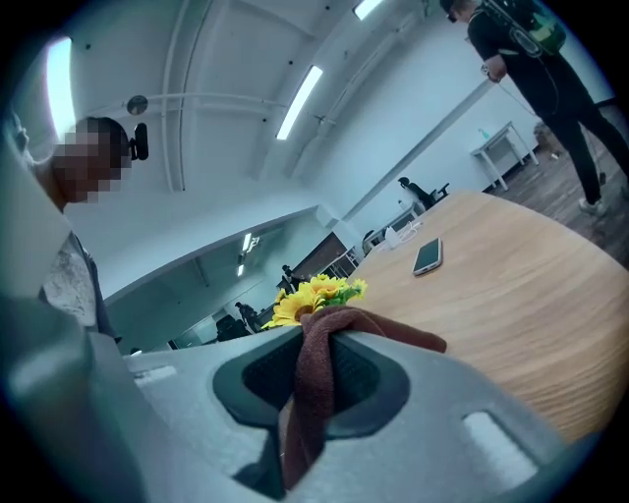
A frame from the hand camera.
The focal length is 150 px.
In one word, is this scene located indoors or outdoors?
Indoors
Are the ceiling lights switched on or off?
The ceiling lights are switched on.
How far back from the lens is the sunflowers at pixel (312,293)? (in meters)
Estimated at 0.23m.
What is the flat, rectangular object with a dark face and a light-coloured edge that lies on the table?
A smartphone
